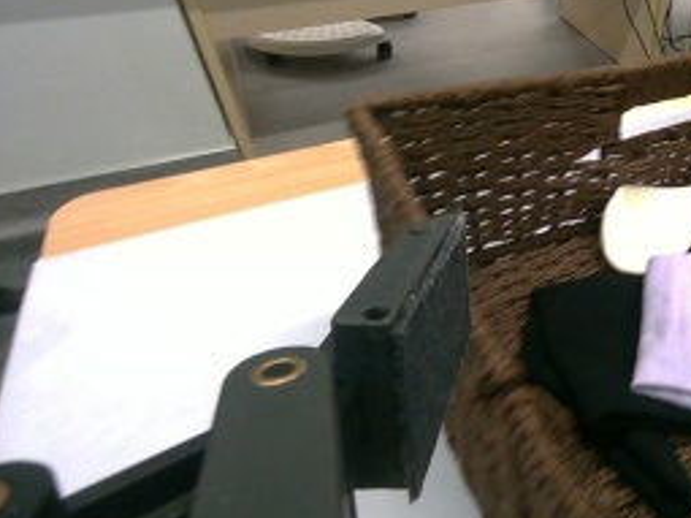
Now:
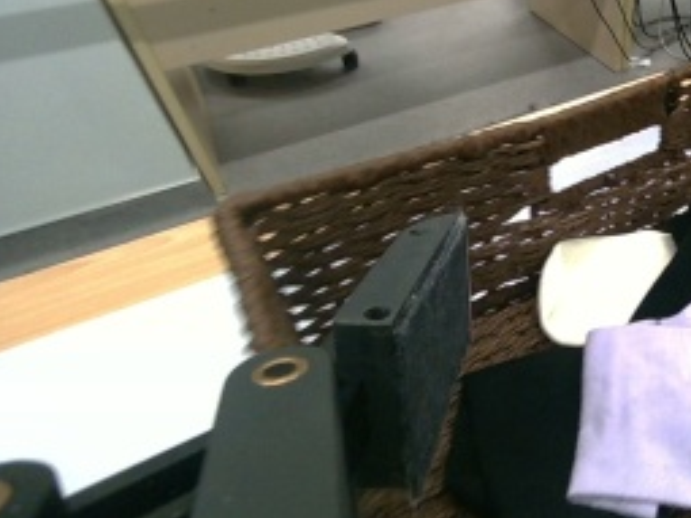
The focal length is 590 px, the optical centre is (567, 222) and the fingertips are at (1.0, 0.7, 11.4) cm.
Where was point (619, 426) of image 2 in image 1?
[678, 333]
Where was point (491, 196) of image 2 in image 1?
[570, 133]
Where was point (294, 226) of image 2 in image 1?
[406, 133]
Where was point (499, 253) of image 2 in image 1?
[570, 188]
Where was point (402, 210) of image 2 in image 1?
[494, 133]
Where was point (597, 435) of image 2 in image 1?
[658, 340]
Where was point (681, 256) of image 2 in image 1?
out of view
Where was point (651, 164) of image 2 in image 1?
out of view
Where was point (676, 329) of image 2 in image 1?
out of view
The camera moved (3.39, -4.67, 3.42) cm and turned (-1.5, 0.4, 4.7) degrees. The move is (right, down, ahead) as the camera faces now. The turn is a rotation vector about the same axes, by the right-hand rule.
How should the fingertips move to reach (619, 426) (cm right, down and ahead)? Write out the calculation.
Same point in image 1: (678, 333)
Lens distortion: small
With the camera's turn undone = (678, 333) rotated by (1.5, -0.4, -4.7) degrees = (681, 308)
Shift in y = 308 - 426 = -118 px
Pixels from centre = 308 - 222 = 86 px
Depth = (focal length * move down - pixels from centre * move ahead) / shift = (590 * (-4.67) - 86 * 3.42) / (-118) = (-2755.3 - 294.12) / (-118) = -3049.42 / (-118) = 25.8 cm
Right of the camera = (x - centre x) * depth / focal length = (619 - 567) * 25.8 / 590 = 2.3 cm
Down from the camera = (y - centre y) * depth / focal length = (426 - 222) * 25.8 / 590 = 8.9 cm
From the fingertips = (right, down, depth) - fingertips = (2.3, 8.9, 25.8) - (1.0, 0.7, 11.4) = (1.3, 8.2, 14.4) cm
Between the fingers? no
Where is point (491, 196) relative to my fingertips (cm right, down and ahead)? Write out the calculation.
Same point in image 1: (570, 133)
Lens distortion: small
With the camera's turn undone = (570, 133) rotated by (1.5, -0.4, -4.7) degrees = (558, 117)
Shift in y = 117 - 196 = -79 px
Pixels from centre = 117 - 222 = -105 px
Depth = (focal length * move down - pixels from centre * move ahead) / shift = (590 * (-4.67) - (-105) * 3.42) / (-79) = (-2755.3 - (-359.1)) / (-79) = -2396.2 / (-79) = 30.3 cm
Right of the camera = (x - centre x) * depth / focal length = (491 - 567) * 30.3 / 590 = -3.9 cm
Down from the camera = (y - centre y) * depth / focal length = (196 - 222) * 30.3 / 590 = -1.3 cm
From the fingertips = (right, down, depth) - fingertips = (-3.9, -1.3, 30.3) - (1.0, 0.7, 11.4) = (-4.9, -2.0, 18.9) cm
Between the fingers? no
